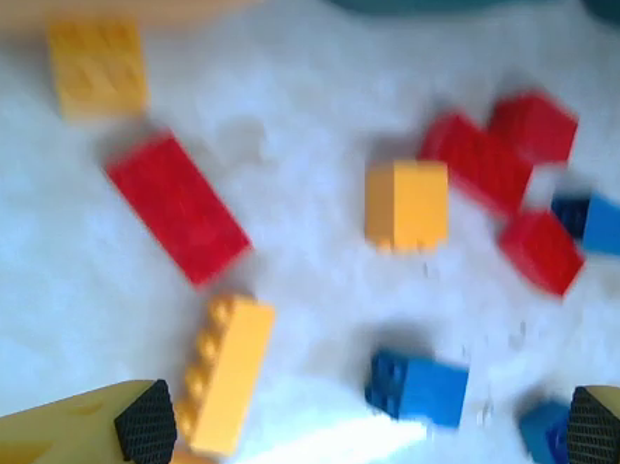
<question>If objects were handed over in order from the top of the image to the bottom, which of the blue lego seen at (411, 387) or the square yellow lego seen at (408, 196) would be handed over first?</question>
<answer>the square yellow lego</answer>
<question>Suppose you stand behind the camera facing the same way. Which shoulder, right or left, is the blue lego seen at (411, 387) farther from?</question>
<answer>left</answer>
